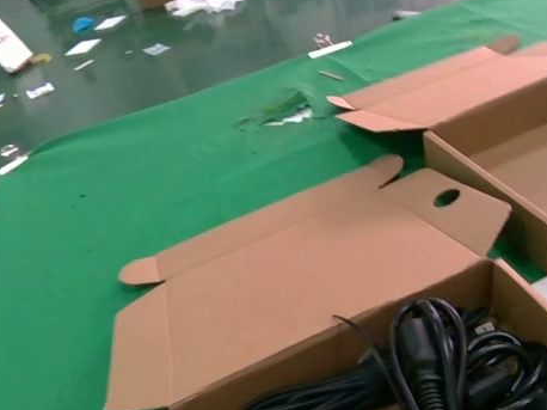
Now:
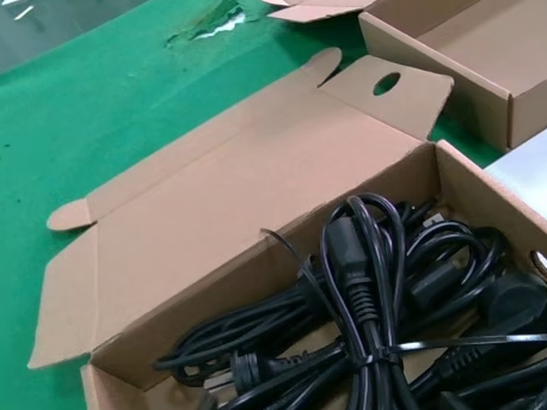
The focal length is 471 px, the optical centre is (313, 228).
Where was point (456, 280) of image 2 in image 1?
[507, 387]
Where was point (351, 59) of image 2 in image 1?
[411, 168]
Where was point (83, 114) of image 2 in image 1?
[156, 177]
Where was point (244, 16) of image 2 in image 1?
[311, 111]
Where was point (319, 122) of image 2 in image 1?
[383, 222]
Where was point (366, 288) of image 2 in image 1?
[435, 385]
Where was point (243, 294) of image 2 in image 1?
[308, 371]
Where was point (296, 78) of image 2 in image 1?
[359, 177]
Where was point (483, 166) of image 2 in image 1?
[528, 283]
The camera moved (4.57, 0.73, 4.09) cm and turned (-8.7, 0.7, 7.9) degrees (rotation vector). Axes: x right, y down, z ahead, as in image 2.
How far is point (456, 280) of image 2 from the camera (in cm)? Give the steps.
Same point in image 1: (507, 387)
Lens distortion: small
Without the rotation = (507, 387) rotated by (8.7, -0.7, -7.9) degrees = (508, 284)
Parallax in x = 508 - 456 = 52 px
Pixels from centre = 508 - 313 = 195 px
Depth = (focal length × move right - pixels from centre × move ahead) / parallax = (471 × 4.57 - 195 × 4.09) / 52 = (2152.47 - 797.55) / 52 = 1354.92 / 52 = 26.1 cm
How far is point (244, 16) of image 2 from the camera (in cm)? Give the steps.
Same point in image 1: (311, 111)
Lens distortion: small
Without the rotation = (311, 111) rotated by (8.7, -0.7, -7.9) degrees = (283, 34)
Parallax in x = 283 - 244 = 39 px
Pixels from centre = 283 - 313 = -30 px
Depth = (focal length × move right - pixels from centre × move ahead) / parallax = (471 × 4.57 - (-30) × 4.09) / 39 = (2152.47 - (-122.7)) / 39 = 2275.17 / 39 = 58.3 cm
